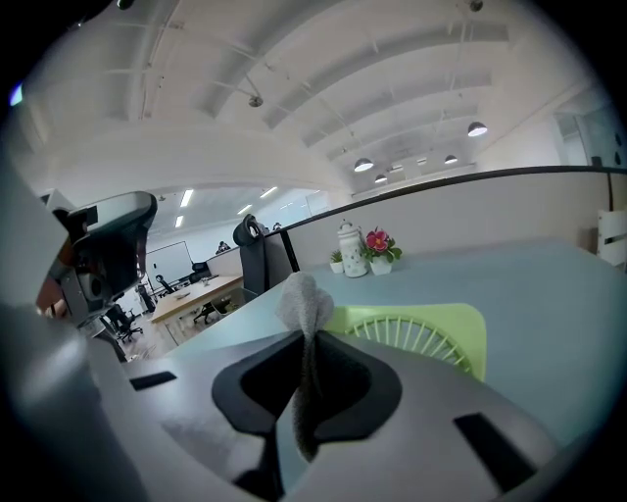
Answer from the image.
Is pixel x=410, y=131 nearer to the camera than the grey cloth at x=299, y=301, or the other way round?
the grey cloth at x=299, y=301

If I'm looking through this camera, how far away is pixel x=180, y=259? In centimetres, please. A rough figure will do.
273 cm

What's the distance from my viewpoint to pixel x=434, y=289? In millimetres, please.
281 mm

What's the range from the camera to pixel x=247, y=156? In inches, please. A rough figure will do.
97 in

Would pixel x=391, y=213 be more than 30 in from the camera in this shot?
nope

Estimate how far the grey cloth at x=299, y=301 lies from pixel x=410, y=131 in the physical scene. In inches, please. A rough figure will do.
238 in

